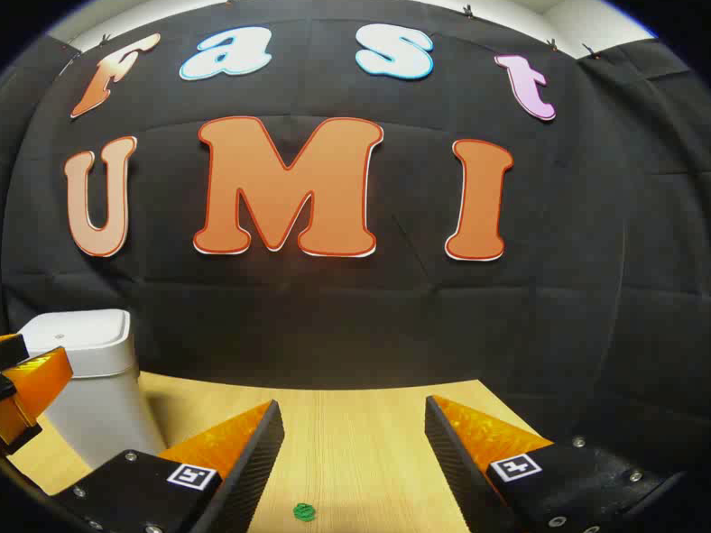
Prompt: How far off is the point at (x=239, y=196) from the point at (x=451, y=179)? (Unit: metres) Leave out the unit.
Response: 0.502

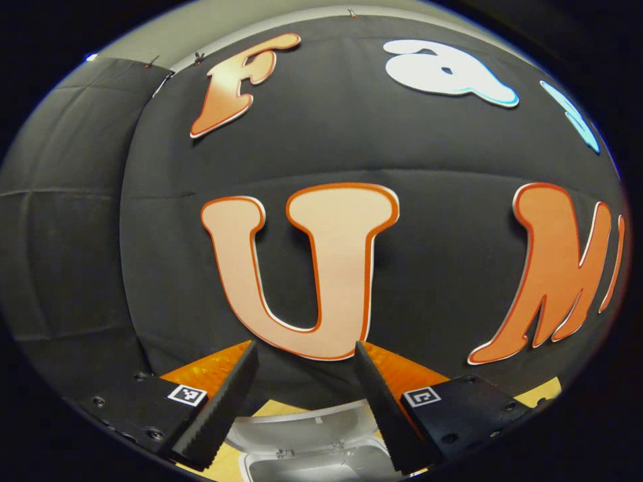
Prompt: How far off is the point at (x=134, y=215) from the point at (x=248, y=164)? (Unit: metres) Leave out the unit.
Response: 0.385

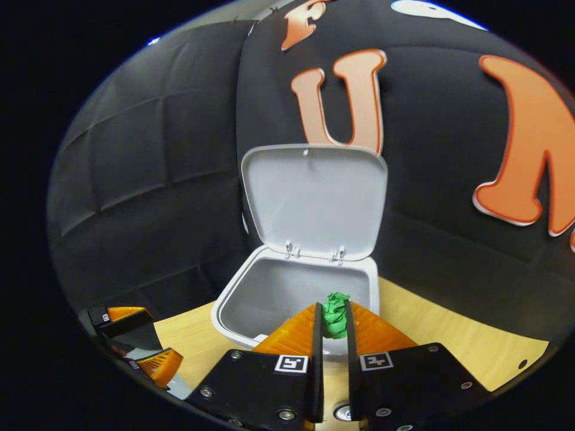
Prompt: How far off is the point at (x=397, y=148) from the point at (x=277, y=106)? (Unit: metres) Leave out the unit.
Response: 0.379

